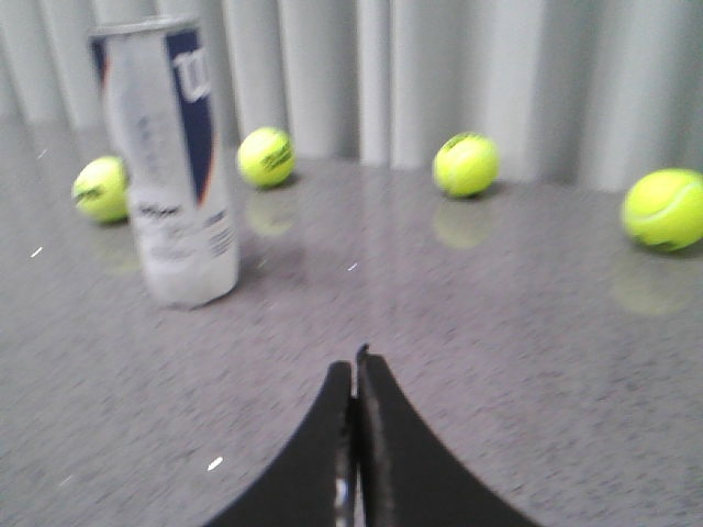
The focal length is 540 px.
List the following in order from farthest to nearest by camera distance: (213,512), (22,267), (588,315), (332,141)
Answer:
1. (332,141)
2. (22,267)
3. (588,315)
4. (213,512)

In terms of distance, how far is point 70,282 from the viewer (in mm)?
490

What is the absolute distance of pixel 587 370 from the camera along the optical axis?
34.7 centimetres

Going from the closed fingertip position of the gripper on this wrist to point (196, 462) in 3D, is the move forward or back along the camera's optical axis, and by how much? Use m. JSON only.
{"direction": "forward", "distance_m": 0.182}

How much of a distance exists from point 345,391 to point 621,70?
0.590 m

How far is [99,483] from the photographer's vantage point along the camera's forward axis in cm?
29.1

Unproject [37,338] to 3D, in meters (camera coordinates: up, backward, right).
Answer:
(-0.067, -0.415, -0.236)

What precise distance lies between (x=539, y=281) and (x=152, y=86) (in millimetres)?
326

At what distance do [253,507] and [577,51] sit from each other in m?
0.631

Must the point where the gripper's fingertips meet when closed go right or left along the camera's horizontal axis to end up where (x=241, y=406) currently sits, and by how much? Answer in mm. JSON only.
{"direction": "left", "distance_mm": 69}

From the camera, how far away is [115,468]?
29.9 centimetres

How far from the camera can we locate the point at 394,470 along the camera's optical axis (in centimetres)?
7.3

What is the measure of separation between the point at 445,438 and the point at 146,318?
253mm

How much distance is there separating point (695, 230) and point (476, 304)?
20.0 centimetres

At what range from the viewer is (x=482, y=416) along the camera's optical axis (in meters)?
0.316

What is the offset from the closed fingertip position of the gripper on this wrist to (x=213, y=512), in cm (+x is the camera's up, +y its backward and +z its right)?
(-9.8, -15.4, -7.0)

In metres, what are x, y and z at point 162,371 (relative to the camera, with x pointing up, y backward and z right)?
(-0.082, -0.371, -0.127)

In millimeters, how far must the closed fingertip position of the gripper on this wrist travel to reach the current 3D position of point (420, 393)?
231

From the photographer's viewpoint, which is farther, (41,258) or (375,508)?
(41,258)

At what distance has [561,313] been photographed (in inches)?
15.91

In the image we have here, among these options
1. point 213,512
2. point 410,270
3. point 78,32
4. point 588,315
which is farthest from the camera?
point 78,32

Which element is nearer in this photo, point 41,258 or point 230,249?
point 230,249

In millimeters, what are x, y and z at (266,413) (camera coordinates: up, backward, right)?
(-98, -329, -49)

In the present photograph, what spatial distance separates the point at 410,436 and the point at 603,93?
0.611 metres

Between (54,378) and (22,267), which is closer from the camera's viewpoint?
(54,378)

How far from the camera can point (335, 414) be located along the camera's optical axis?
88 mm

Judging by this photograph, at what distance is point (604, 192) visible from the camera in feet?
1.980
